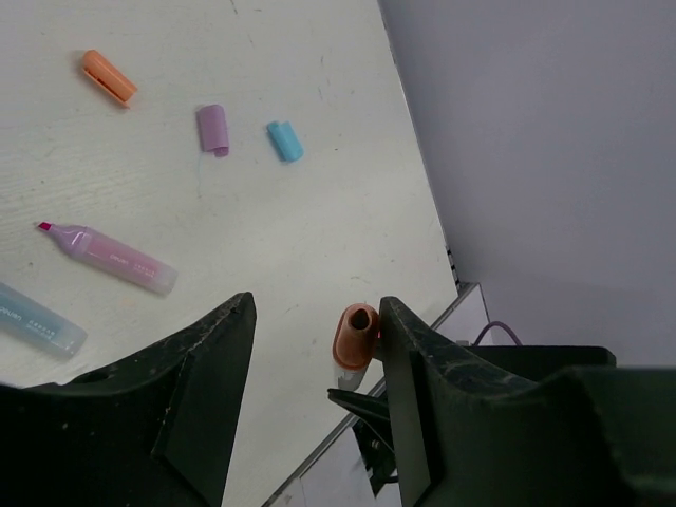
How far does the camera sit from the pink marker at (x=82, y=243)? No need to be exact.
30 cm

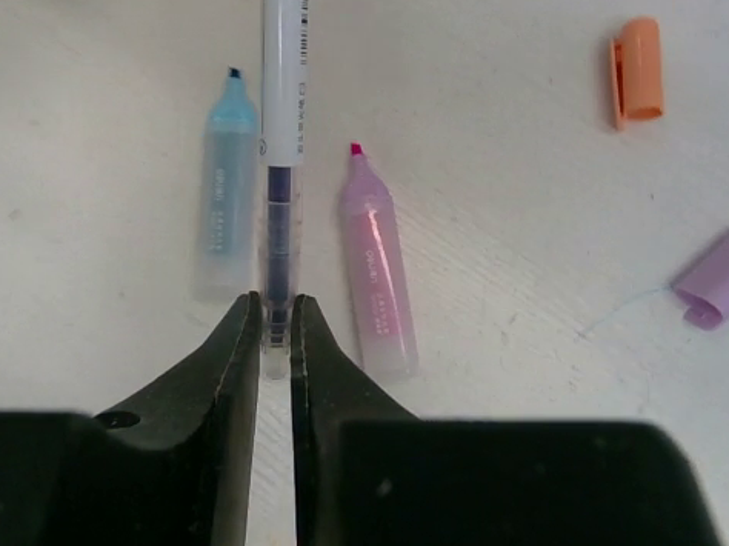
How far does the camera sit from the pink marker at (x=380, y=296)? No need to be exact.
26 cm

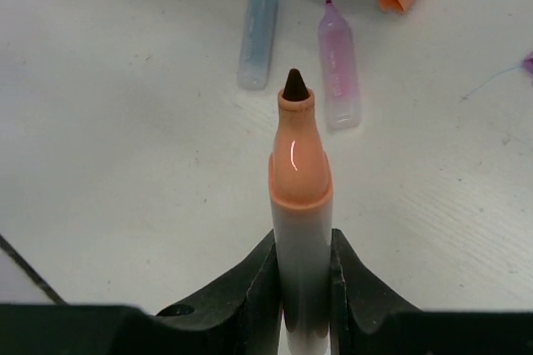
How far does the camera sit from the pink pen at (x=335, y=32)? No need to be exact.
29 cm

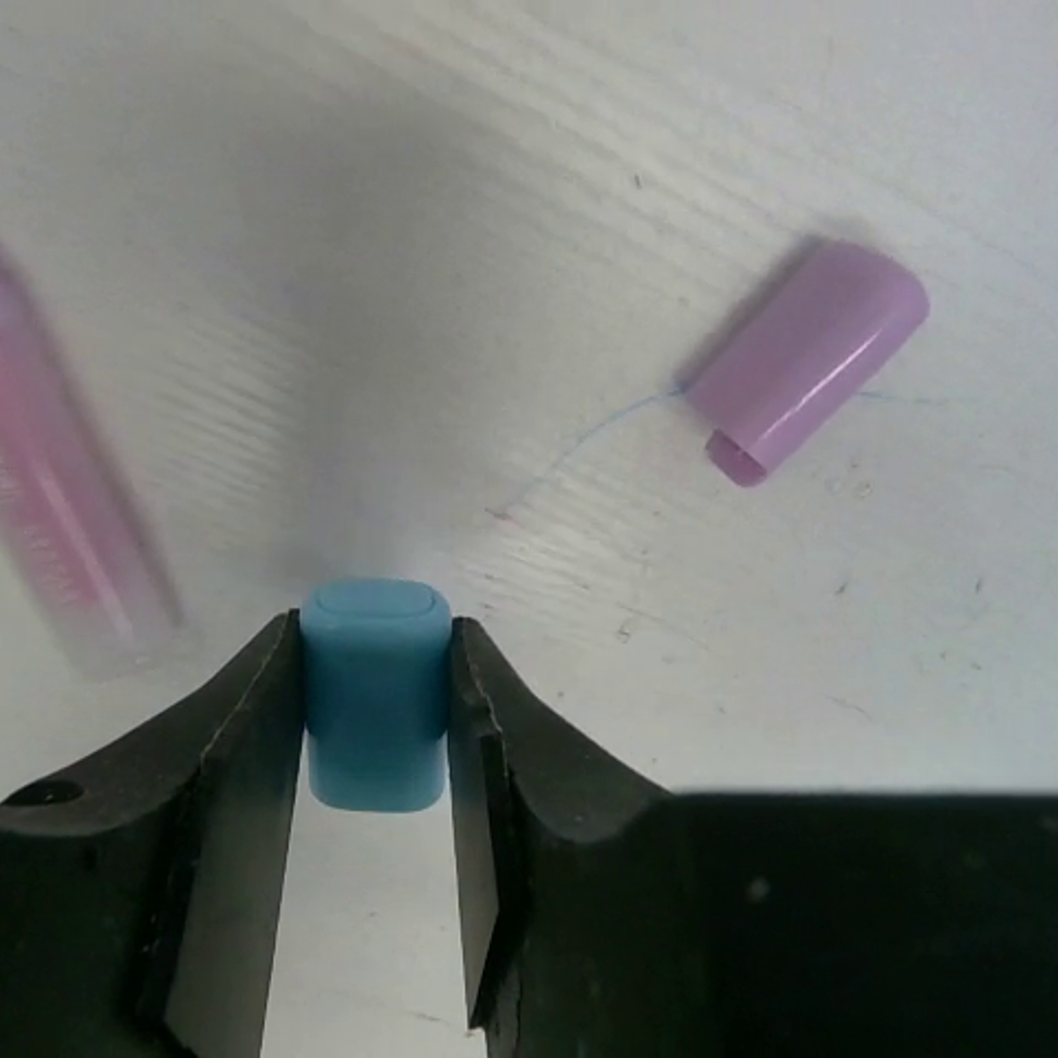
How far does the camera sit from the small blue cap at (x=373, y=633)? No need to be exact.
13 cm

